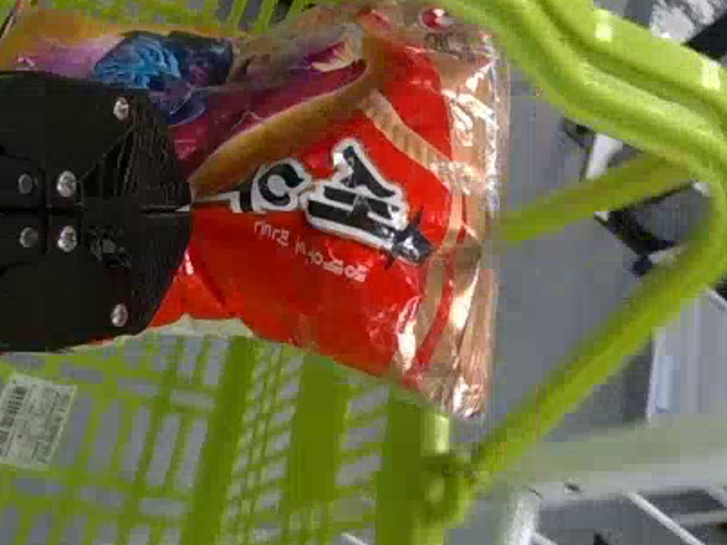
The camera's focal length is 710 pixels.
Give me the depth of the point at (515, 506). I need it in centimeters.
around 24 centimeters
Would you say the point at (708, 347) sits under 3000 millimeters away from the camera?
yes
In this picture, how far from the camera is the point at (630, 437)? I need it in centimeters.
around 21 centimeters
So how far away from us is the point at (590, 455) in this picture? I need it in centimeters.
around 22 centimeters
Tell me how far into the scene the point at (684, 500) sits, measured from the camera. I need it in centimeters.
around 172 centimeters
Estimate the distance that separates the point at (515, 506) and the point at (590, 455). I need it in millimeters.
around 36 millimeters
